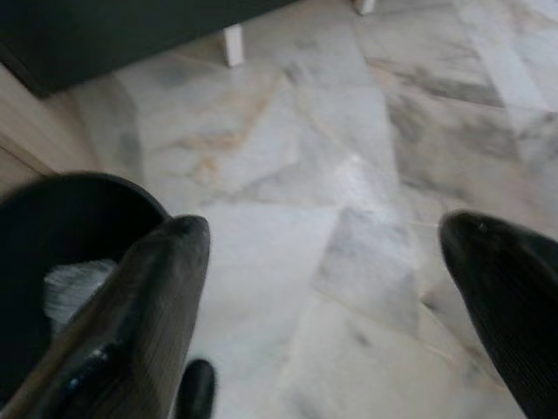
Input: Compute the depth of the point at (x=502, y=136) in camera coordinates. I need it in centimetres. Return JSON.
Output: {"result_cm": 88.7}
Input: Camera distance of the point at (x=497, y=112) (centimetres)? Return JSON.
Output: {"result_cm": 90.3}
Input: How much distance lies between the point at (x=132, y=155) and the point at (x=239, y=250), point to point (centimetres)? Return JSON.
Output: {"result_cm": 34.4}
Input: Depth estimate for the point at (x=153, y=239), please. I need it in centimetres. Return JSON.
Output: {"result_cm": 7.8}
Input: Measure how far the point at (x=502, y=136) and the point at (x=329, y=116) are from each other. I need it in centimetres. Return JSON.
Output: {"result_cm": 44.7}
